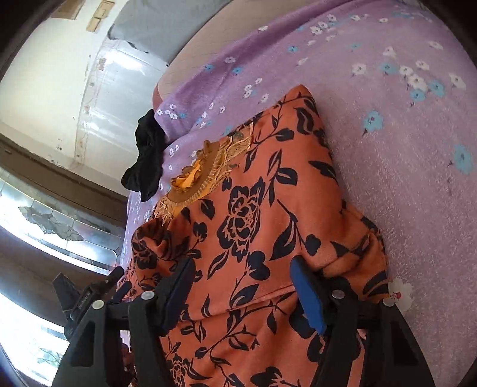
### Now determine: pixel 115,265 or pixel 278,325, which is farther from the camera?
pixel 115,265

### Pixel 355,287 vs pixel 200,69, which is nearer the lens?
pixel 355,287

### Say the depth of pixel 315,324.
6.7 centimeters

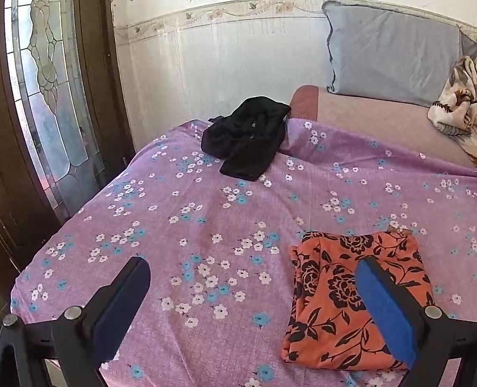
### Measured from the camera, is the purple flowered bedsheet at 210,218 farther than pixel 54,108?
no

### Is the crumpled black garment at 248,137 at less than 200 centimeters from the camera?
yes

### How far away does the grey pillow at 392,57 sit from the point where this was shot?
67.8 centimeters

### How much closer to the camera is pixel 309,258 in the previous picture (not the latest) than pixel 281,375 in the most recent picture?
17.0 centimeters

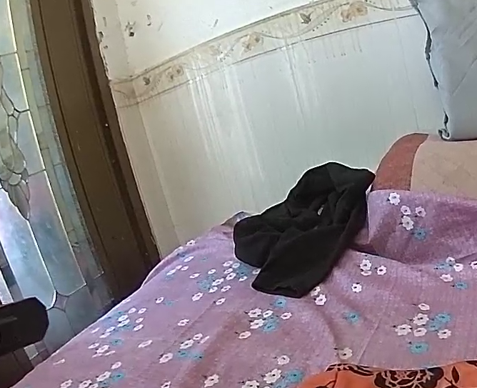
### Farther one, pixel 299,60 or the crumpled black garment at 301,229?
pixel 299,60

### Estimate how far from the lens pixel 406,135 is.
99.6 centimeters

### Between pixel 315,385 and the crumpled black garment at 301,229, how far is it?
48.2 centimeters

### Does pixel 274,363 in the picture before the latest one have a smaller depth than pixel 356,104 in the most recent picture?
yes

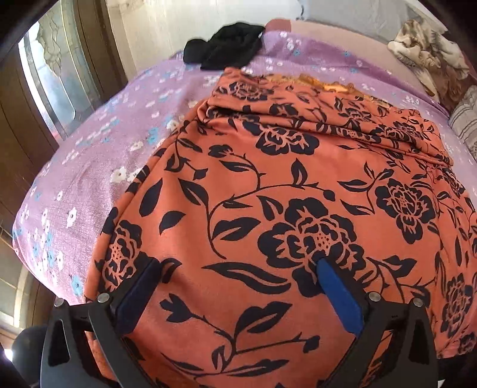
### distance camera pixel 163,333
8.9 centimeters

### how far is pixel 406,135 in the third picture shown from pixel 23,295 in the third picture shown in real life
109.0 centimeters

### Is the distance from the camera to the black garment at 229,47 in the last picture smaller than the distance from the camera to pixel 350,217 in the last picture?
no

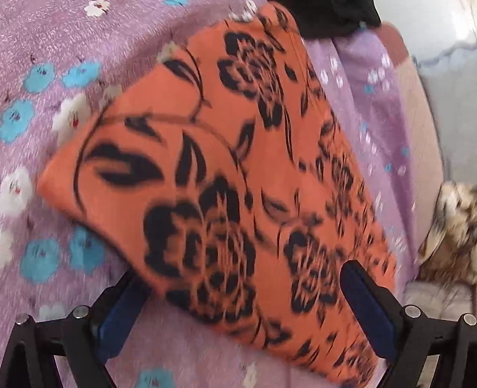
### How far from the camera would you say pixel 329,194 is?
22.5 centimeters

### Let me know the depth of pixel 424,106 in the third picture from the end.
97.2 centimeters

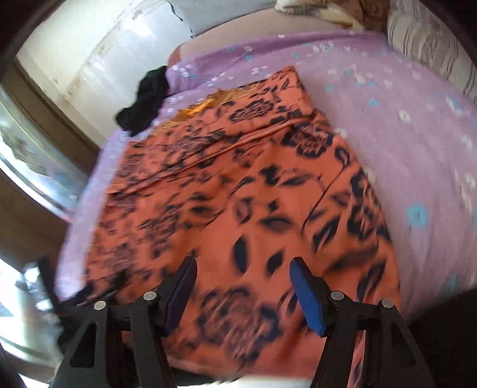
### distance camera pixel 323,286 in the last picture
8.1 centimeters

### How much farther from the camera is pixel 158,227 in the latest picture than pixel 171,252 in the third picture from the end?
10.1 centimeters

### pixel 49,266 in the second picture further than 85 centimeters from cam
no

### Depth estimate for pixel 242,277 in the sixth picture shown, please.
14.2 centimeters

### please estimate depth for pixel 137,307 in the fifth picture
8.6 centimeters

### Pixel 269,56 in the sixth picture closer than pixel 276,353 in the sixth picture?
no

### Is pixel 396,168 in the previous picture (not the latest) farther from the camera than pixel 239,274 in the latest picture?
yes

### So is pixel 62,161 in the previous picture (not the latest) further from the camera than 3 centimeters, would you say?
yes

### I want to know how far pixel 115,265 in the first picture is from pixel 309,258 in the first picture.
124.9 centimeters

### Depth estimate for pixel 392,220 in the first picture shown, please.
8.6 centimeters

